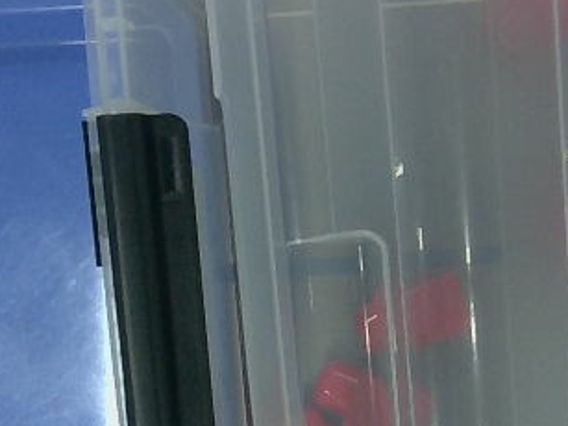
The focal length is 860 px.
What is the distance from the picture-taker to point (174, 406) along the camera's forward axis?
1.013 ft

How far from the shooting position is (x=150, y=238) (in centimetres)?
30.5

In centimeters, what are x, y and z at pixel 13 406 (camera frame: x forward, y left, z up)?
(47.9, 15.3, -11.0)

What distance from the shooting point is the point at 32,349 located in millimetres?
479

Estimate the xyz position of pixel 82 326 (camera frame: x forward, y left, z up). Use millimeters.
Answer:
(478, 113, -64)

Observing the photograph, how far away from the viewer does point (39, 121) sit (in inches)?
18.76

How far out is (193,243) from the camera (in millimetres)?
312

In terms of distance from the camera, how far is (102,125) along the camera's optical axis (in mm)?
301

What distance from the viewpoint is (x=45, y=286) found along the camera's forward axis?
0.478 metres

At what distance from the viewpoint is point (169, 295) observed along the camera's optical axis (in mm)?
310

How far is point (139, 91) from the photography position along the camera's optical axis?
0.314 m

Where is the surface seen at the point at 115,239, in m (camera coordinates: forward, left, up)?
(0.303, 0.059, -0.010)
